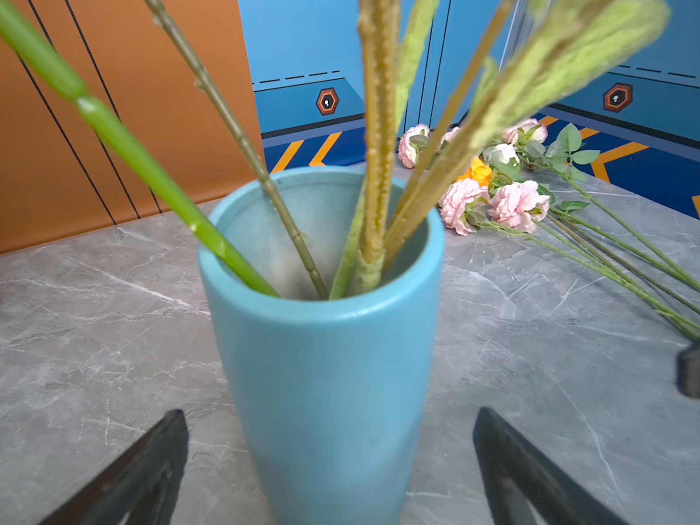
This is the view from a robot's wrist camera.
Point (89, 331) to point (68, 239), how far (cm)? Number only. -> 21.1
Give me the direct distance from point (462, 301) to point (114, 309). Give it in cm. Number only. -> 40.8
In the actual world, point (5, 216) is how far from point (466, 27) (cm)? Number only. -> 86.2
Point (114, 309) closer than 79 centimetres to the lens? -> yep
